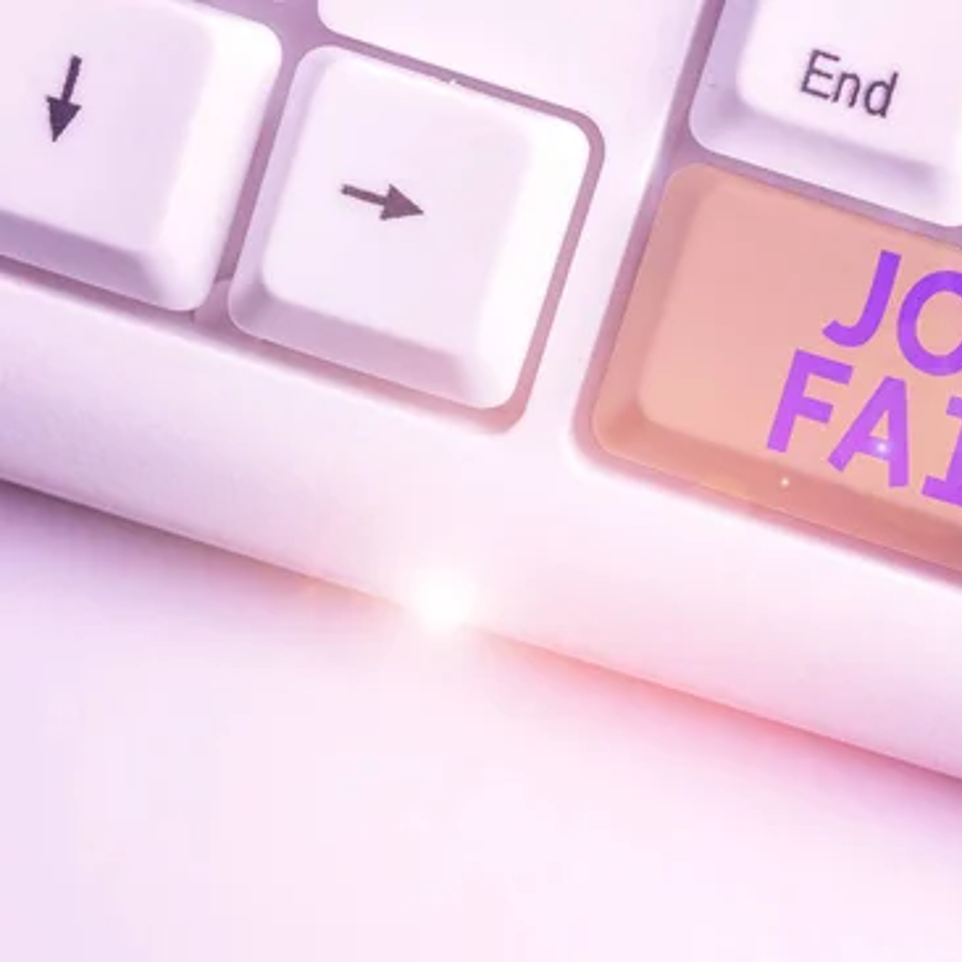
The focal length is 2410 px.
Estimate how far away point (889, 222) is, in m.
0.138
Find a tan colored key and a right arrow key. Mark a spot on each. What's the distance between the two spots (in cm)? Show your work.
Tan colored key: pixel (931, 398), depth ≈ 13.8 cm
Right arrow key: pixel (408, 229), depth ≈ 13.5 cm
Gap in the image plane ≈ 3.1 cm
Depth gap = 13.8 - 13.5 = 0.3 cm
Distance = sqrt(gap in the image plane^2 + depth gap^2) = sqrt(3.1^2 + 0.3^2) = 3.1 cm
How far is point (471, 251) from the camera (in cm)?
13.5
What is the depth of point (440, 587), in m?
0.141
